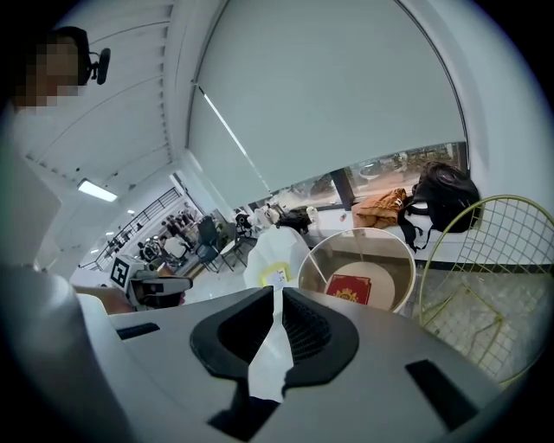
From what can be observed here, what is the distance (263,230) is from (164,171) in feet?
11.823

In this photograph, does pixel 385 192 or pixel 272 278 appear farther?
pixel 272 278

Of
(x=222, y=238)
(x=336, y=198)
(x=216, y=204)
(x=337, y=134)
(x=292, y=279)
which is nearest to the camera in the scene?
(x=337, y=134)

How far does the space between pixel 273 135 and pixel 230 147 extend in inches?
31.04

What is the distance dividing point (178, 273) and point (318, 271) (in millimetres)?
4102

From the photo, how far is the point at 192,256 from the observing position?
3.623m

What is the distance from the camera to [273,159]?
1.223 m

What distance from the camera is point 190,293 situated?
2332 mm

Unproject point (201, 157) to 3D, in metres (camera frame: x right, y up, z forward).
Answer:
(-1.605, 1.351, 2.342)

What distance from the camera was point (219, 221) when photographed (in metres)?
3.106

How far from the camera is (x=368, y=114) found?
20.22 inches

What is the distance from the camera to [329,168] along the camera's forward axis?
908 mm

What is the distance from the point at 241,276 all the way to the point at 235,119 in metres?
2.108

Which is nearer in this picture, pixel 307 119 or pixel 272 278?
pixel 307 119

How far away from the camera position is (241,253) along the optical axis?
2525 millimetres

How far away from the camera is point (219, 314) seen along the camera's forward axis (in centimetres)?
6.3

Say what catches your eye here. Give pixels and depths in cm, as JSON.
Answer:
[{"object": "book", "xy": [348, 290], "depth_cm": 45.7}]

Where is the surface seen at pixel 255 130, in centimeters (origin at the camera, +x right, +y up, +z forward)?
(-21.4, 88.8, 109.6)
